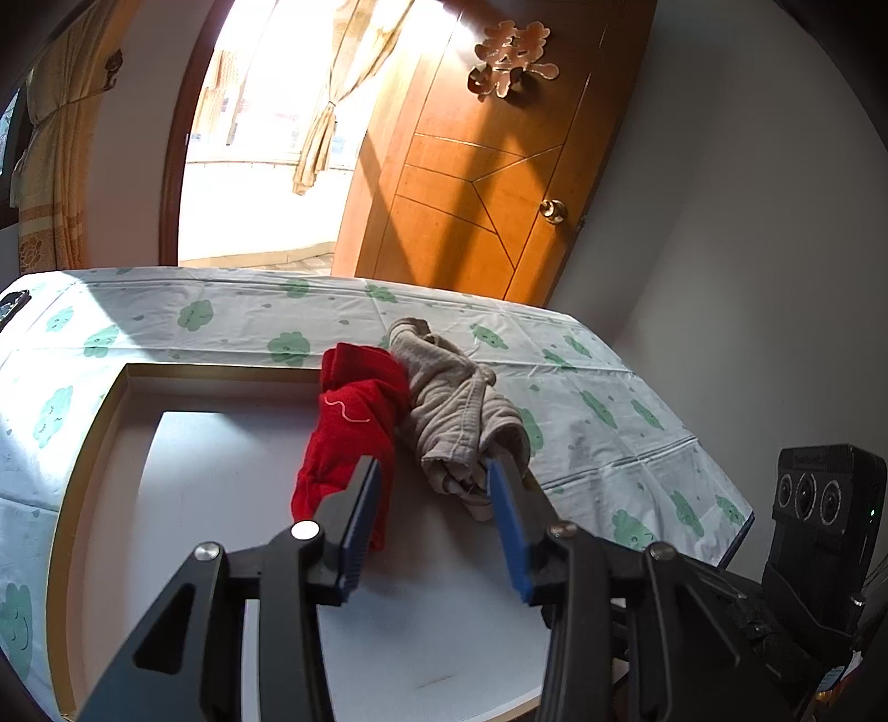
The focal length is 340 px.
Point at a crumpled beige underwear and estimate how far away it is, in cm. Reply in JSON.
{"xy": [460, 417], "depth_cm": 18.5}
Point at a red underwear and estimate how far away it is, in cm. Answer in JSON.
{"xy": [355, 421], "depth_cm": 17.4}
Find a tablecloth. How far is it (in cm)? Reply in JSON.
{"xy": [583, 378], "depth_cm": 43.0}
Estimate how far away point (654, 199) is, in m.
0.601
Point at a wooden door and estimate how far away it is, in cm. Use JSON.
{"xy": [477, 184], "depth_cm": 82.1}
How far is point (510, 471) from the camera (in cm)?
10.5
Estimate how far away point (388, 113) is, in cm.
95.5
